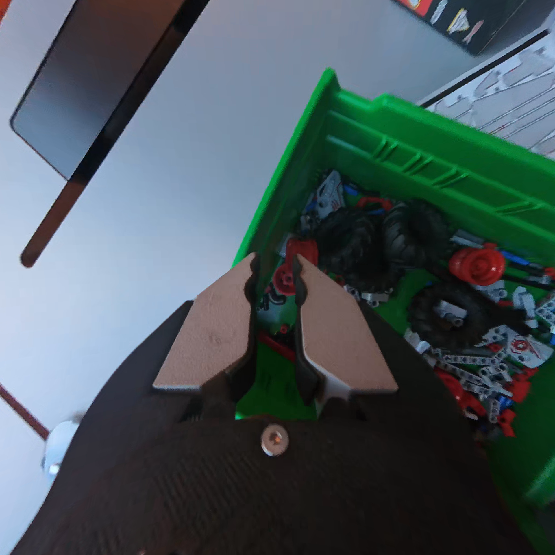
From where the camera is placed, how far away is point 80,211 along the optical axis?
10.35 inches

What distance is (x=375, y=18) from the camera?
204 millimetres

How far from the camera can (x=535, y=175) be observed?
0.398ft

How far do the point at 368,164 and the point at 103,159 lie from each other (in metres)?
0.27

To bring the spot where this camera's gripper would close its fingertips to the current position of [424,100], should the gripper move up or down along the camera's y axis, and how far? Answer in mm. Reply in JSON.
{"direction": "up", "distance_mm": 142}

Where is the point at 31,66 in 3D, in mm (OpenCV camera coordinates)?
(-264, -227, 250)

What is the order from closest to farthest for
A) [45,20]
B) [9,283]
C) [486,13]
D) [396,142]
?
[396,142], [486,13], [45,20], [9,283]

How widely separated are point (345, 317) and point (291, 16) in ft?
0.93

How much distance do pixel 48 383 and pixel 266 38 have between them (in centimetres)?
46.1

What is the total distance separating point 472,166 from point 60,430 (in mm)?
474

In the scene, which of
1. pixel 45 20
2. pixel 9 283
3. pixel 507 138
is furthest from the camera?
pixel 9 283

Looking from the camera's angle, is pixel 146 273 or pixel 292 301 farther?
pixel 146 273

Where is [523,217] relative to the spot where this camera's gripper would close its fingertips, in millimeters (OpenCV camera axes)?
(166, -25, 5)

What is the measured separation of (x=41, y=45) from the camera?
0.806ft

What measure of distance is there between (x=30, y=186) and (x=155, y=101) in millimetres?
179

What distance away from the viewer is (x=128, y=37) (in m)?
0.23

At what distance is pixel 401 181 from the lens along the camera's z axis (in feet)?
0.59

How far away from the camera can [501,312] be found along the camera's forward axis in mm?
204

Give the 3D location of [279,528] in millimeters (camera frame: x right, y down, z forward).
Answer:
(0, 42, 39)

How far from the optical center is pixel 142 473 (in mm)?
45

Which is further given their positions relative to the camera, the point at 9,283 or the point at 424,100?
the point at 9,283

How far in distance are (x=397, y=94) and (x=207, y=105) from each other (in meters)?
0.18

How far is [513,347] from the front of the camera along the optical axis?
8.15 inches

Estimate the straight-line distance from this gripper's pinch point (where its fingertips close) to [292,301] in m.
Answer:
0.10

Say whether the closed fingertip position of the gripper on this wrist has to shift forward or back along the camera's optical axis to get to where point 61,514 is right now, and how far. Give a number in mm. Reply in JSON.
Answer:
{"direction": "back", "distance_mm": 109}

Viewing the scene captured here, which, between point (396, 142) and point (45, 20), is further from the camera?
point (45, 20)

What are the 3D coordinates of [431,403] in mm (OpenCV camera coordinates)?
(40, 33, 60)
